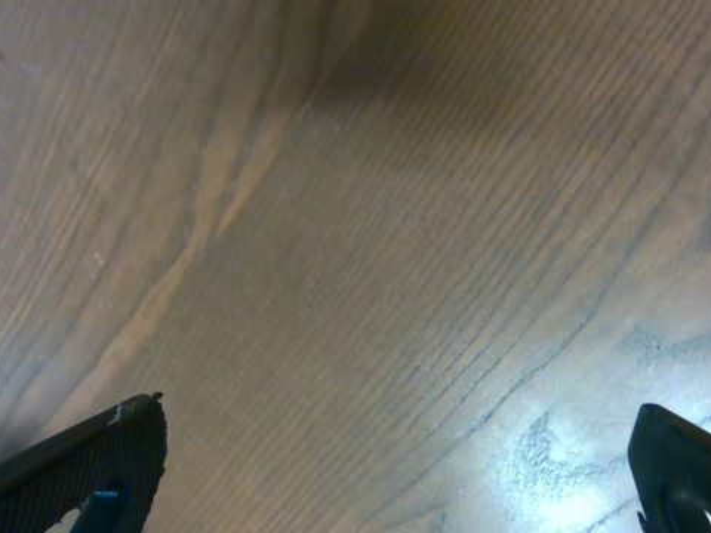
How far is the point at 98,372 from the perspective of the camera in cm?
30.5

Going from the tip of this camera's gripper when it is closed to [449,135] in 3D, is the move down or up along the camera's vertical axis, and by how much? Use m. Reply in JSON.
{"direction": "up", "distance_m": 0.094}

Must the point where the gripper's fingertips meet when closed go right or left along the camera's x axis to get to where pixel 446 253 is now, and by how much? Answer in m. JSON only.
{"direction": "right", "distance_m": 0.036}

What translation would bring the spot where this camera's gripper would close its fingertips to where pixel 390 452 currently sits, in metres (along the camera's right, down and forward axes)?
(0.011, 0.061, 0.152)

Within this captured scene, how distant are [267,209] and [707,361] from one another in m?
0.21

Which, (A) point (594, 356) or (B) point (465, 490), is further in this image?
(B) point (465, 490)

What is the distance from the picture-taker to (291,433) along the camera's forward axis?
0.27 metres

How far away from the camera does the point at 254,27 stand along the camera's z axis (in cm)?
24.1

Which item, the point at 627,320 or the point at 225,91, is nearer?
the point at 627,320

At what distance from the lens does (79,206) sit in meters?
0.29

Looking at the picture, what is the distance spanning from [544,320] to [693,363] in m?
0.06

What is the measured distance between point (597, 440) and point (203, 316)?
0.21 m

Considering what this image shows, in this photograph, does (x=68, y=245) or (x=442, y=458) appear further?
(x=68, y=245)

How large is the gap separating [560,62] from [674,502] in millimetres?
176

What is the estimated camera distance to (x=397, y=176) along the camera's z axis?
226mm

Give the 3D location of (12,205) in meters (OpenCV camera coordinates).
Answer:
(-0.210, -0.038, 0.310)

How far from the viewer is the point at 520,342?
0.22 m

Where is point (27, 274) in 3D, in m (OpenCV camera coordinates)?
(-0.203, 0.005, 0.313)

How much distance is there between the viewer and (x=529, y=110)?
0.20 metres

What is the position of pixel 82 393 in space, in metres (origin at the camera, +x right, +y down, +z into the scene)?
(-0.170, 0.079, 0.312)

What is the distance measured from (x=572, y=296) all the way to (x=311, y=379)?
0.14m

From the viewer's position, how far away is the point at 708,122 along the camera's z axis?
0.18 m

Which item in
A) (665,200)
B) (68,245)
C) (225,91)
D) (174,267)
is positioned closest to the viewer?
(665,200)

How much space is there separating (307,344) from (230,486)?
103 mm

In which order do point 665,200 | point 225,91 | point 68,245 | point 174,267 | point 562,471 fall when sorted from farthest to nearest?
point 68,245
point 174,267
point 225,91
point 562,471
point 665,200

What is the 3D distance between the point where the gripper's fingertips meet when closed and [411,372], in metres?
0.14

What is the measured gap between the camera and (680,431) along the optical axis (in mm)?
74
